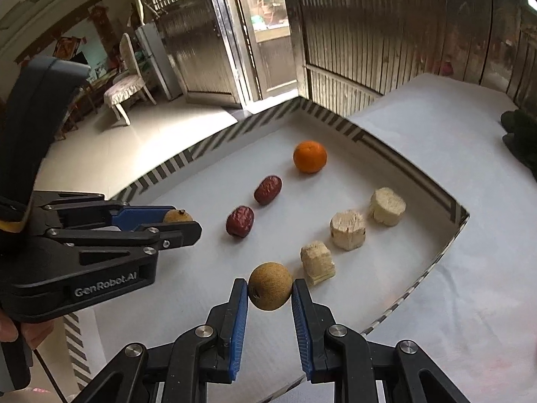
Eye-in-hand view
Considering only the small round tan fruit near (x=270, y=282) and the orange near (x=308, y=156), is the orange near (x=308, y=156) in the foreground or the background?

The background

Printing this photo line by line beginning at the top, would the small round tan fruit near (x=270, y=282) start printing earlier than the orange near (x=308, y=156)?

No

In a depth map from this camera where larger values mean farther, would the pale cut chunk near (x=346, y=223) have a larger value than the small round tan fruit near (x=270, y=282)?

Yes

